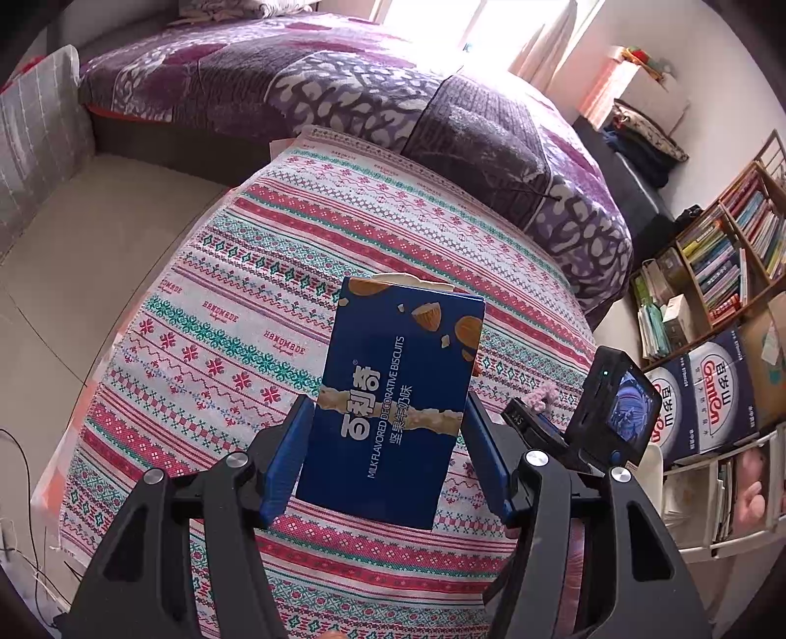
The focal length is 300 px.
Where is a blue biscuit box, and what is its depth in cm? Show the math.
Pixel: (402, 349)
Opposite edges: (321, 385), (462, 416)
Apparent span = √((462 - 321)² + (416 - 385)²) = 144 px
Real span ≈ 5.2 cm
Depth = focal length · real span / apparent span = 300 · 5.2 / 144 = 10.8 cm
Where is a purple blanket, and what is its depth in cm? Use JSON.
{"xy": [260, 80], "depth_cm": 39.4}
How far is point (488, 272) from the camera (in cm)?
37.6
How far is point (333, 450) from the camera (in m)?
0.105
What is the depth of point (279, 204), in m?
0.334
